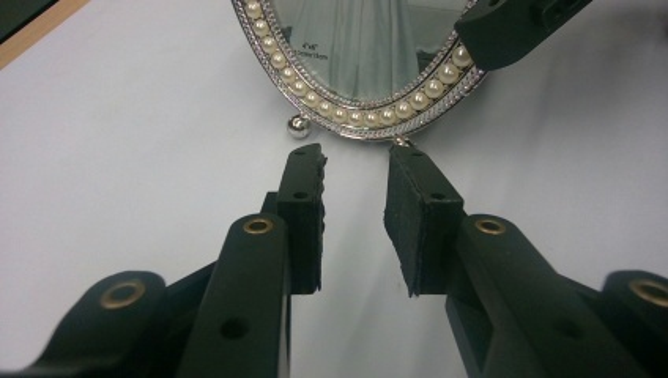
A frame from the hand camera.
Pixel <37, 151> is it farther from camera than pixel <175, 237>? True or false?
True.
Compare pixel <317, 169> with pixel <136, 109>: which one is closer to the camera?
pixel <317, 169>
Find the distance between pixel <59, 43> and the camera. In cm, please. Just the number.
28.5
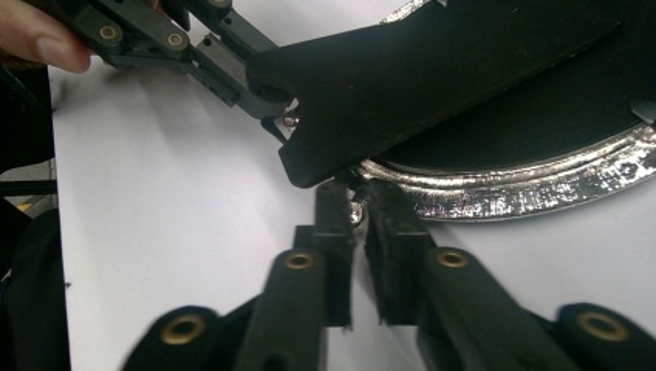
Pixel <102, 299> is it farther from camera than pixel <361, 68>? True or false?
True.
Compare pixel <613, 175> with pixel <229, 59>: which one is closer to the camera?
pixel <613, 175>
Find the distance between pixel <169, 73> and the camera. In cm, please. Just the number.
22.2
